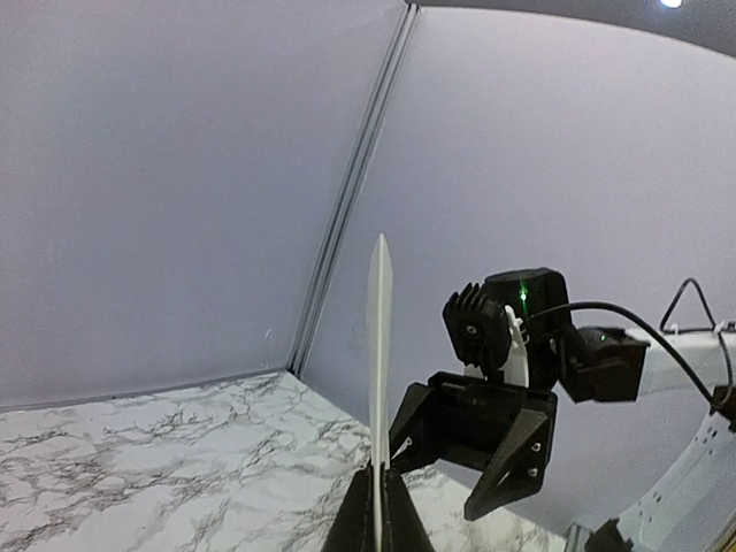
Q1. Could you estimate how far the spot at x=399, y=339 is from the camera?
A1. The depth is 804 millimetres.

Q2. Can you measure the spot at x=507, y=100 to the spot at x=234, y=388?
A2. I get 794 millimetres.

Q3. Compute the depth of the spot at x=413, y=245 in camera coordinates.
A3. Estimated at 792 millimetres.

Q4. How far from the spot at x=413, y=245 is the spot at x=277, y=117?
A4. That's roughly 370 millimetres.

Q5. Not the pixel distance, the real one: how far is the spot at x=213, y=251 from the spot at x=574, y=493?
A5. approx 803 millimetres

